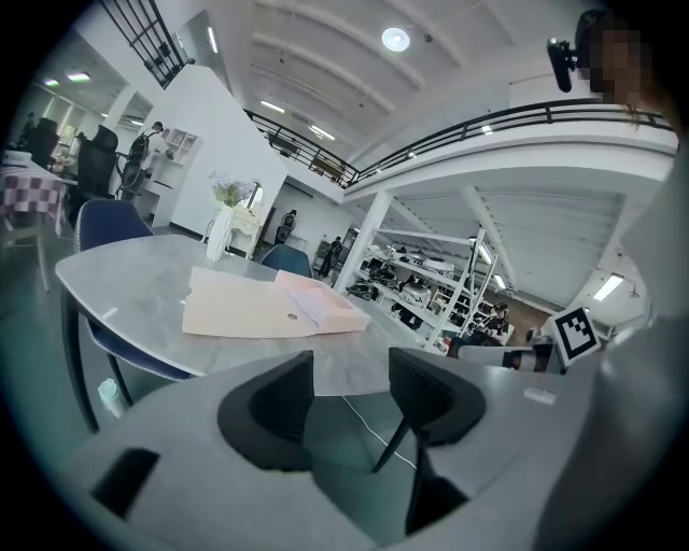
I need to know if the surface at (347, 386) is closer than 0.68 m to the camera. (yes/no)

yes

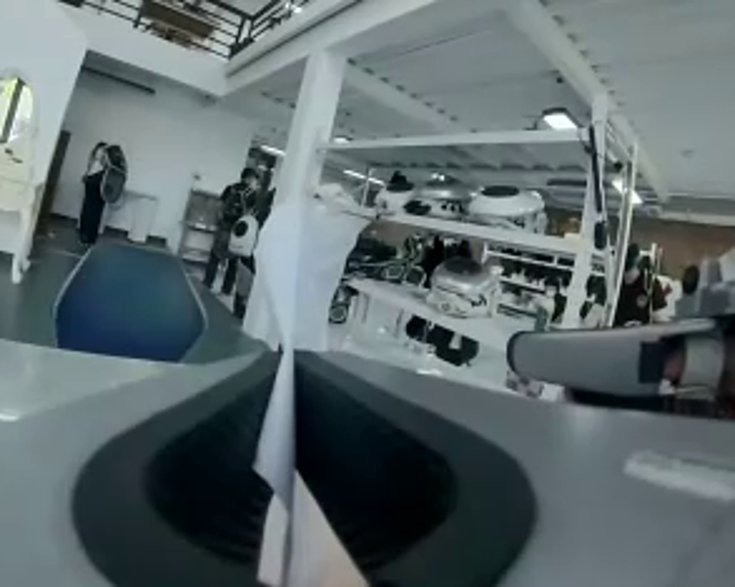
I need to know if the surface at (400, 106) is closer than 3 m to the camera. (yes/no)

no

